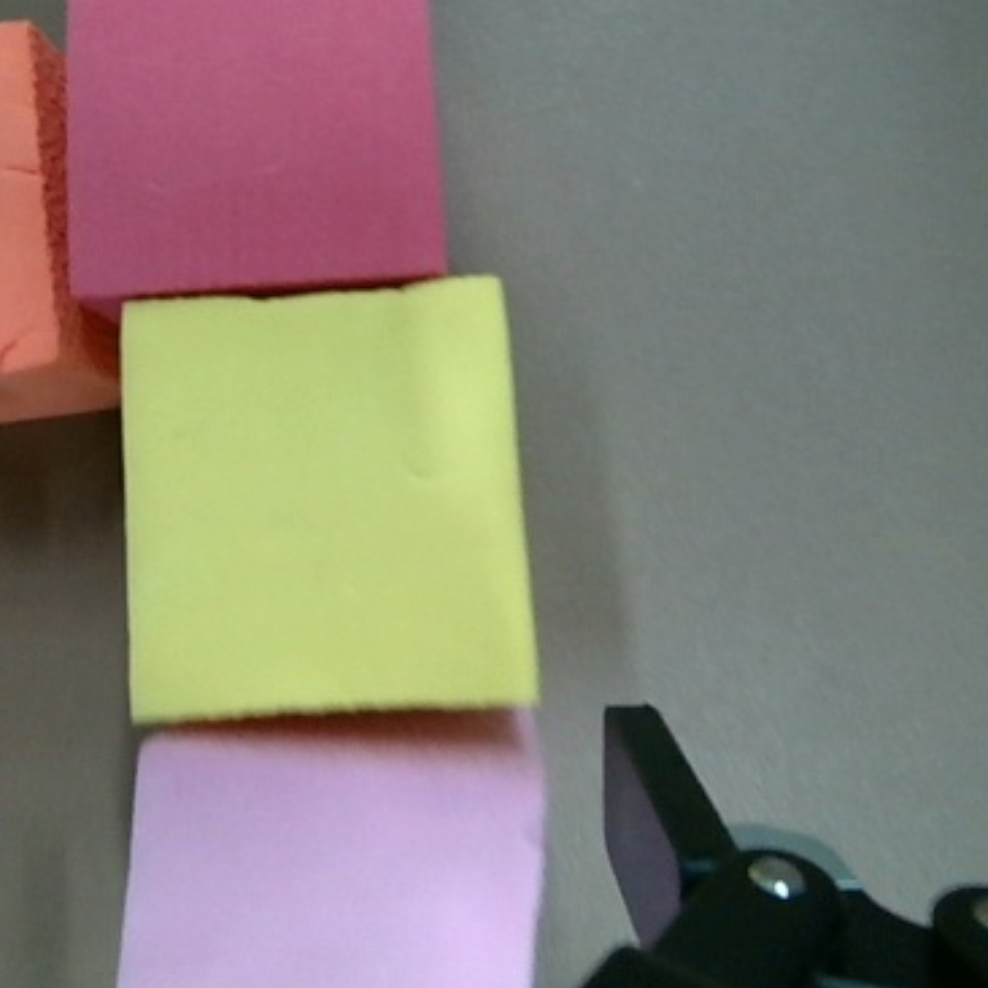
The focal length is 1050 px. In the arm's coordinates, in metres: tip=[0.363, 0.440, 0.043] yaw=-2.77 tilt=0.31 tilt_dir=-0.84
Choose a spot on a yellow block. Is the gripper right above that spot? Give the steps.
Yellow block: pixel (327, 560)
Spot straight below the gripper: (299, 727)
Gap right in the image ≈ 0.007 m
Gap up in the image ≈ 0.026 m
Image right, in the arm's axes = (cos(yaw), sin(yaw)) = (cos(-2.77), sin(-2.77)) = (-0.932, -0.363)
Image up, in the arm's axes = (-sin(yaw), cos(yaw)) = (0.363, -0.932)
Move = gap right × image right + gap up × image up = 0.007 × (-0.932, -0.363) + 0.026 × (0.363, -0.932) = (0.003, -0.027) m
Goal = tip + move = (0.363, 0.440) + (0.003, -0.027) = (0.366, 0.413) m
Length of the move = √(0.003² + (-0.027)²) = 0.027 m
Lined up (within 0.02 m)? 0.027 ≥ 0.02, so no
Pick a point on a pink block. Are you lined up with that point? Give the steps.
Pink block: pixel (249, 74)
Spot straight below the gripper: (299, 727)
Gap right in the image ≈ -0.004 m
Gap up in the image ≈ 0.102 m
Image right, in the arm's axes = (cos(yaw), sin(yaw)) = (cos(-2.77), sin(-2.77)) = (-0.932, -0.363)
Image up, in the arm's axes = (-sin(yaw), cos(yaw)) = (0.363, -0.932)
Move = gap right × image right + gap up × image up = -0.004 × (-0.932, -0.363) + 0.102 × (0.363, -0.932) = (0.041, -0.094) m
Goal = tip + move = (0.363, 0.440) + (0.041, -0.094) = (0.404, 0.346) m
Length of the move = √(0.041² + (-0.094)²) = 0.103 m
Lined up (within 0.02 m)? 0.103 ≥ 0.02, so no
